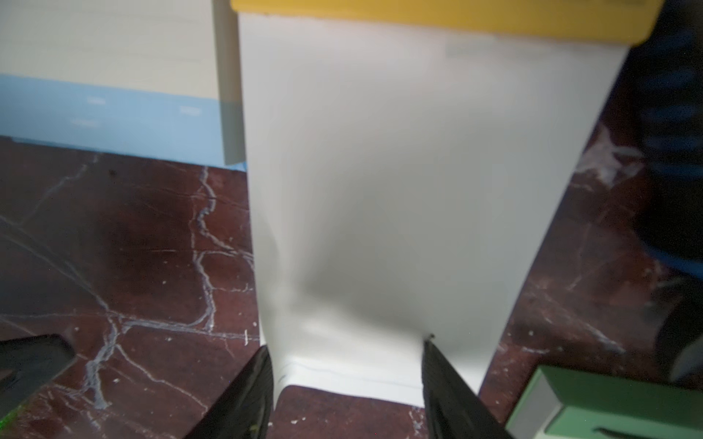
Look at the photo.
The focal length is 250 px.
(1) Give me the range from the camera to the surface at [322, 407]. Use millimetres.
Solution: Approx. 131 millimetres.
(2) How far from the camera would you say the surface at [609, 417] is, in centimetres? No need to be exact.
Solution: Approx. 9 centimetres.
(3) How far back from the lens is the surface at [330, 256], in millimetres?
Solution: Approx. 91 millimetres.
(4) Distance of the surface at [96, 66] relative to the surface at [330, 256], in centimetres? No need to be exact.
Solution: Approx. 8 centimetres.
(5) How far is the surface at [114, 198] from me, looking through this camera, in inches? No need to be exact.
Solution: Approx. 4 inches.
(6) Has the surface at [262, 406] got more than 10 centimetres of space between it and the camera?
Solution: No.
